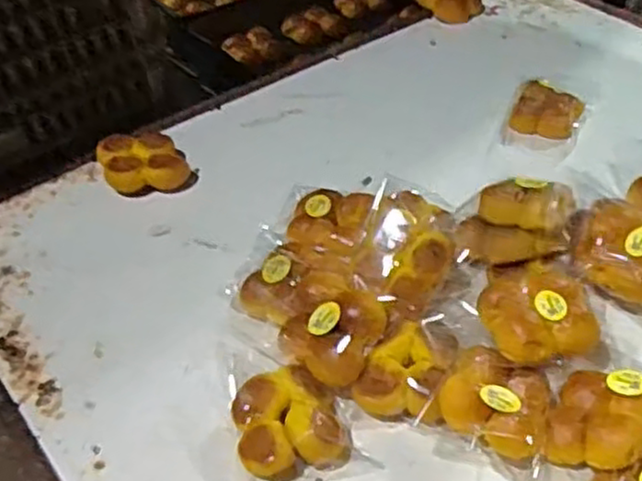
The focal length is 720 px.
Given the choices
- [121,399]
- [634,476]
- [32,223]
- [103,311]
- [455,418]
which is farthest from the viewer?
[32,223]

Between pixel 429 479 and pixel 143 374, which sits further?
pixel 143 374

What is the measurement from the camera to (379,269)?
2.639 ft

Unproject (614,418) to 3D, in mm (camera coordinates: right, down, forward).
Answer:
(276, 168, 651)

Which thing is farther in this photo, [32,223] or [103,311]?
[32,223]

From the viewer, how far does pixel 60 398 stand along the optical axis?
2.628 feet

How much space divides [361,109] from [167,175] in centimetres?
34.2

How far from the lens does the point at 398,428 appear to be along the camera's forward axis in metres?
0.724

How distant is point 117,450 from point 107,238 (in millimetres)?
318

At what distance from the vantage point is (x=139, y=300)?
2.923 ft

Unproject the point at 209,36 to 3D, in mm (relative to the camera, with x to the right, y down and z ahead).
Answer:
(-243, -448, 1638)

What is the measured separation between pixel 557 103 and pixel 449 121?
183 millimetres

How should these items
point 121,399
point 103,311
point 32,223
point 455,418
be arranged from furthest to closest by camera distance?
point 32,223 → point 103,311 → point 121,399 → point 455,418

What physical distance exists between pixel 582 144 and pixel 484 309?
1.330 feet

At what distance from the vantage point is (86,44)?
3.469 feet

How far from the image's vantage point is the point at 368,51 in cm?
128.9

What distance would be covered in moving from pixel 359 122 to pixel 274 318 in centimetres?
43.7

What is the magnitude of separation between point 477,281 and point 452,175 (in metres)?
0.259

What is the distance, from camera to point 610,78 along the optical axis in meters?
1.102

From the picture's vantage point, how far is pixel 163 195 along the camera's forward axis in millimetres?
1039

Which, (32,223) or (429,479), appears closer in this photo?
(429,479)

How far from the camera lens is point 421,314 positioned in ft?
2.549

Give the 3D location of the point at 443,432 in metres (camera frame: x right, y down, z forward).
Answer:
(0.124, 0.193, 0.711)
